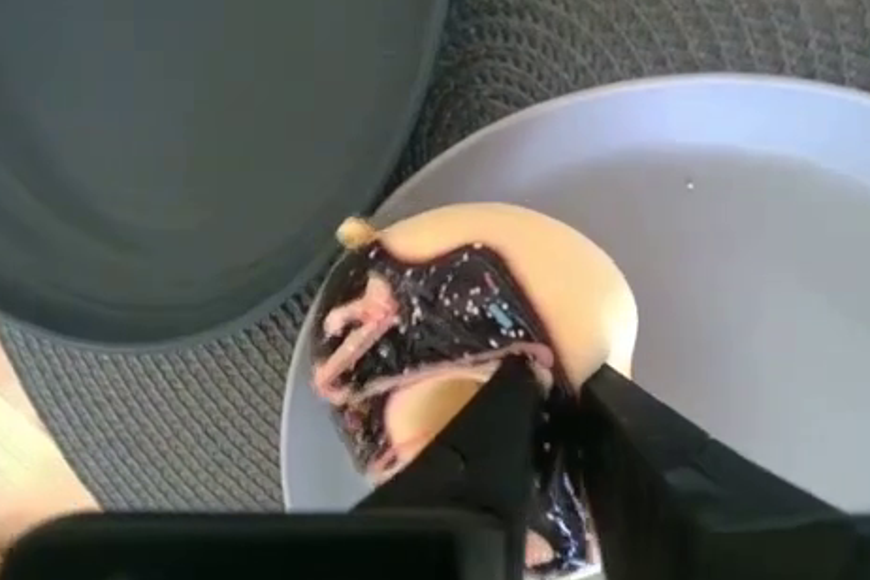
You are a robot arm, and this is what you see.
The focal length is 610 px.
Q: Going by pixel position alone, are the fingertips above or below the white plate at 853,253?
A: below
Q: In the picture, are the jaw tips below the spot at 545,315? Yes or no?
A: yes
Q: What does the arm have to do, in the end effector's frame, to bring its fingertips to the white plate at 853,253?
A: 6.5 centimetres right, then 2.1 centimetres up, then 2.6 centimetres forward
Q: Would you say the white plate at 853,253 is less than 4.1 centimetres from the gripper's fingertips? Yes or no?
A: no
